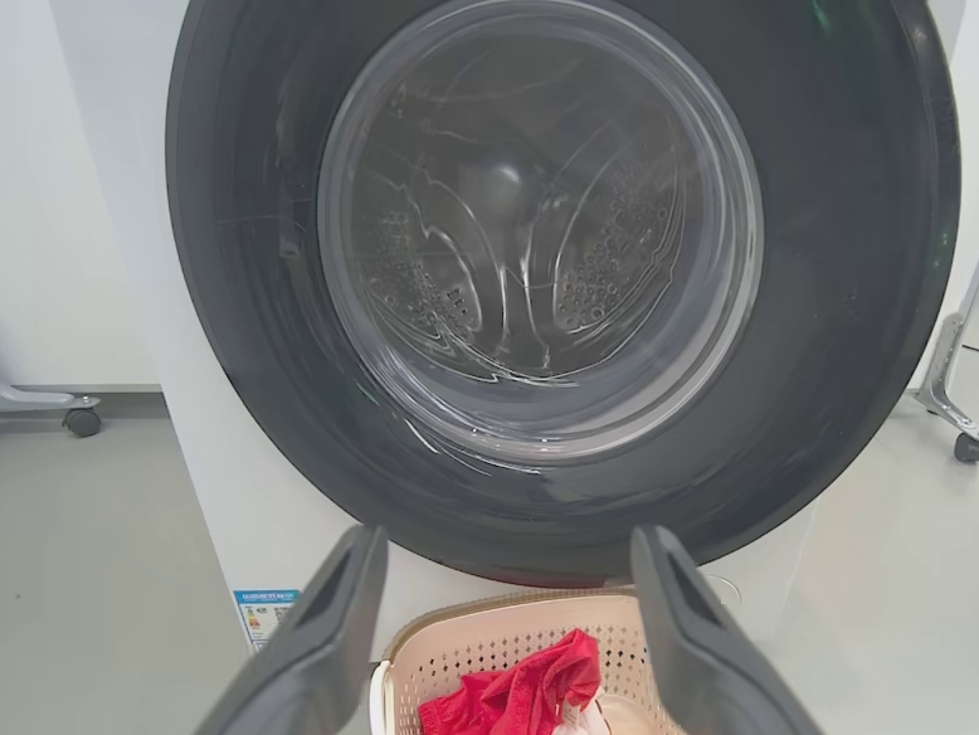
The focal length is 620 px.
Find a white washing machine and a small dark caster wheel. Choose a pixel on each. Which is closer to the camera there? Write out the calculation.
White washing machine: at (589, 203), depth: about 47.0 cm
Small dark caster wheel: at (969, 448), depth: about 112.4 cm
Compare the depths: 47.0 < 112.4
Answer: white washing machine
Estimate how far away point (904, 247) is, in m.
0.331
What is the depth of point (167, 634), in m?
0.743
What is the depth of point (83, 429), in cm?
117.6
